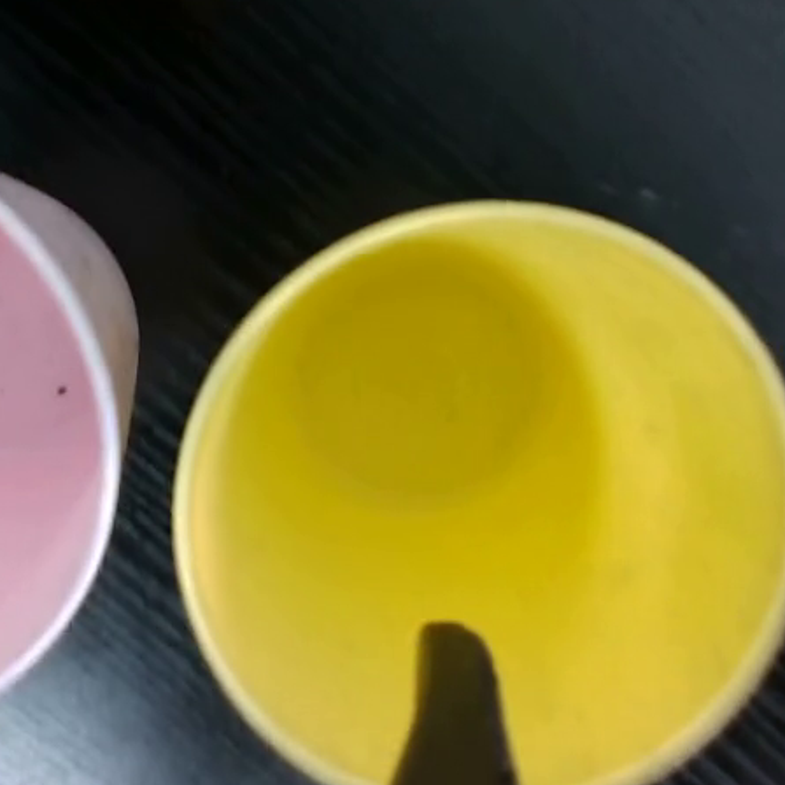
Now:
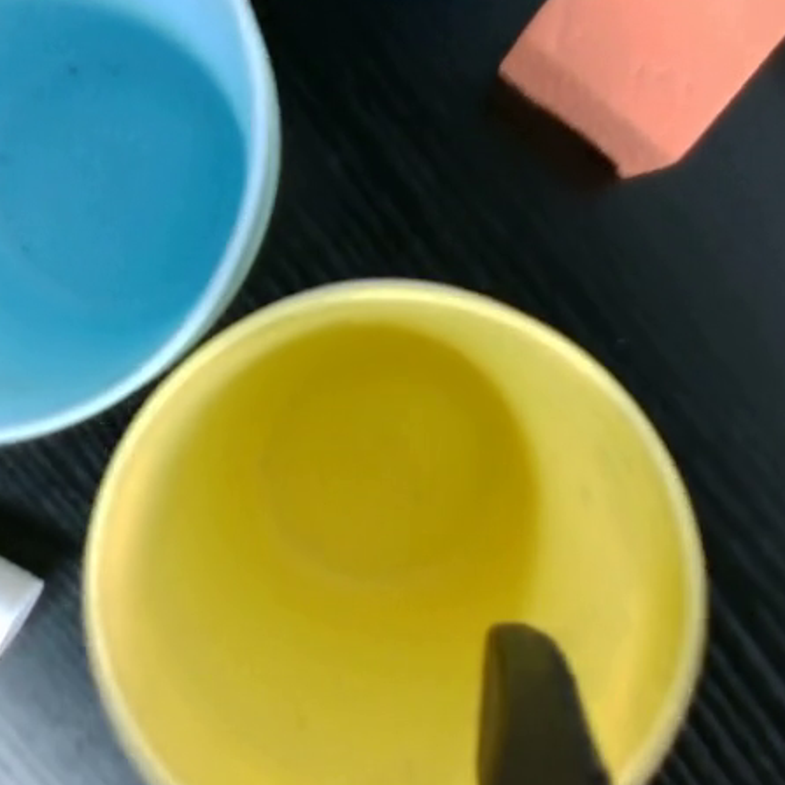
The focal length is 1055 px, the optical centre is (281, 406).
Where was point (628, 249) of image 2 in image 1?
[216, 71]
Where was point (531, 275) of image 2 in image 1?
[121, 120]
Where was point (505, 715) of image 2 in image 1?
on the gripper
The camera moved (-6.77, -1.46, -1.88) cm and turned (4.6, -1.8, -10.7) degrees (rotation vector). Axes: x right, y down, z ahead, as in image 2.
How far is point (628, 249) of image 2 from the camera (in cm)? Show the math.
In image 1: (216, 71)
Lens distortion: small
With the camera's turn undone = (216, 71) rotated by (-4.6, 1.8, 10.7) degrees = (304, 159)
Disparity in x = 304 - 628 = -324 px
Pixels from centre = 304 - 281 = 23 px
Depth = (focal length * move right - pixels from centre * move ahead) / disparity = (1055 * (-6.77) - 23 * (-1.88)) / (-324) = (-7142.35 - (-43.24)) / (-324) = -7099.11 / (-324) = 21.9 cm
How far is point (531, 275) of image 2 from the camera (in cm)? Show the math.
In image 1: (121, 120)
Lens distortion: small
With the camera's turn undone = (121, 120) rotated by (-4.6, 1.8, 10.7) degrees = (204, 189)
Disparity in x = 204 - 531 = -327 px
Pixels from centre = 204 - 281 = -77 px
Depth = (focal length * move right - pixels from centre * move ahead) / disparity = (1055 * (-6.77) - (-77) * (-1.88)) / (-327) = (-7142.35 - 144.76) / (-327) = -7287.11 / (-327) = 22.3 cm
